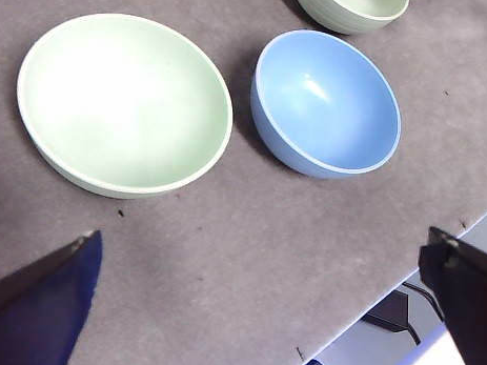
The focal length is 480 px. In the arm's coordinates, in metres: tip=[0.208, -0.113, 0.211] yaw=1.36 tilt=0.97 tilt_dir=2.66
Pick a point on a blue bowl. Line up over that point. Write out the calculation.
Blue bowl: pixel (325, 110)
Spot straight below the gripper: (141, 359)
Gap right in the picture ≈ 0.140 m
Gap up in the picture ≈ 0.223 m
Picture right, in the arm's axes = (cos(yaw), sin(yaw)) = (cos(1.36), sin(1.36)) = (0.209, 0.978)
Picture up, in the arm's axes = (-sin(yaw), cos(yaw)) = (-0.978, 0.209)
Move = gap right · picture right + gap up · picture up = 0.140 · (0.209, 0.978) + 0.223 · (-0.978, 0.209) = (-0.189, 0.184) m
Goal = tip + move = (0.208, -0.113) + (-0.189, 0.184) = (0.019, 0.071) m
Distance to move = √((-0.189)² + 0.184²) = 0.264 m
Lined up before moving (within 0.02 m)? 0.264 ≥ 0.02, so no
